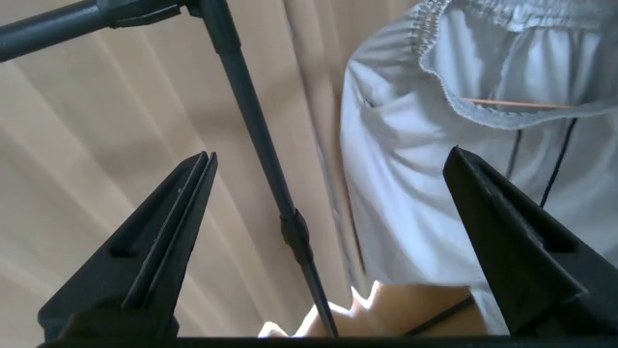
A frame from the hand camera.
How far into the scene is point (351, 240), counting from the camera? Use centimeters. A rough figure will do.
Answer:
87cm.
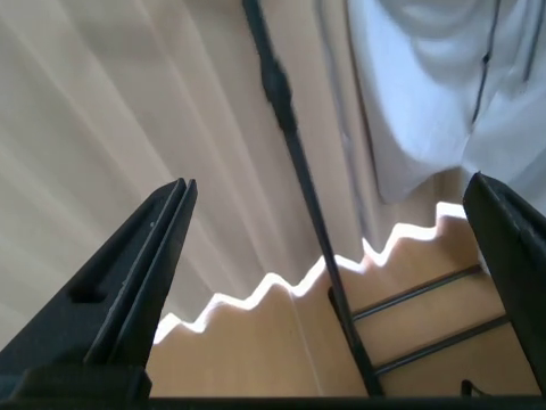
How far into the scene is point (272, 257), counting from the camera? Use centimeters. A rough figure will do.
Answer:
111cm.
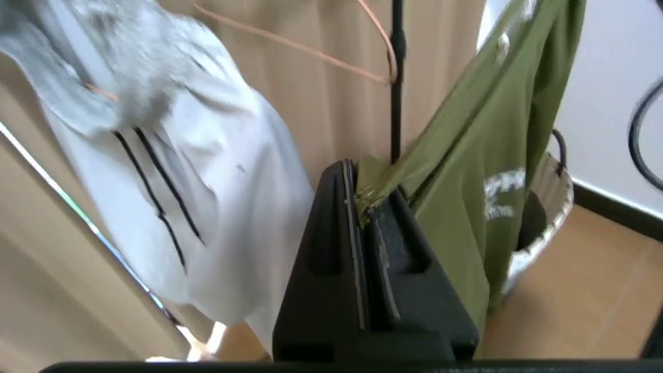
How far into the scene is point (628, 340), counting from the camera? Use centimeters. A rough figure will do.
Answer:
94cm.
